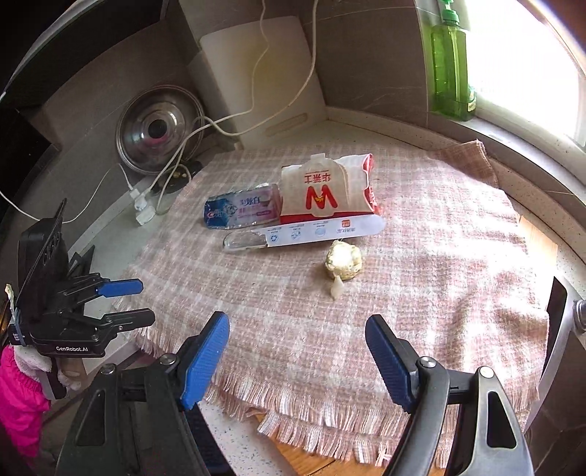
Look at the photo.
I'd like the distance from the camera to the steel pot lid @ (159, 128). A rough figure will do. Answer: 51 cm
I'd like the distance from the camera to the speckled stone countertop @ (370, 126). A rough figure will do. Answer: 49 cm
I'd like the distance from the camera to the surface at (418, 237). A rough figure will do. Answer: 24 cm
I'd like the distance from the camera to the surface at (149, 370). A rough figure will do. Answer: 6 cm
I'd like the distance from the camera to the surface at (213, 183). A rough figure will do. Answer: 48 cm
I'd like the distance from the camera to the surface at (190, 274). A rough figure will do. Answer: 31 cm
